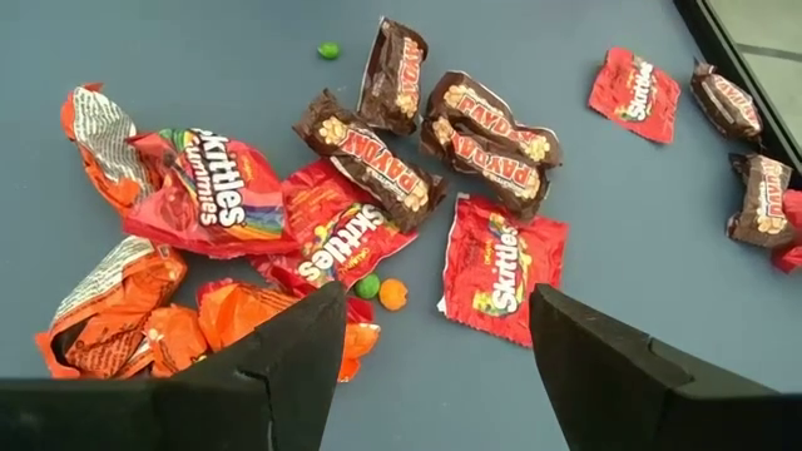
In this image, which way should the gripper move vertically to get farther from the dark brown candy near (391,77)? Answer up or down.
down
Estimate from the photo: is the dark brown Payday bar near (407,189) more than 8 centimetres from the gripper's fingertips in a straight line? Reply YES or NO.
YES
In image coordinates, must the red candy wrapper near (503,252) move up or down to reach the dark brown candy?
up
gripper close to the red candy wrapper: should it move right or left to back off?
left
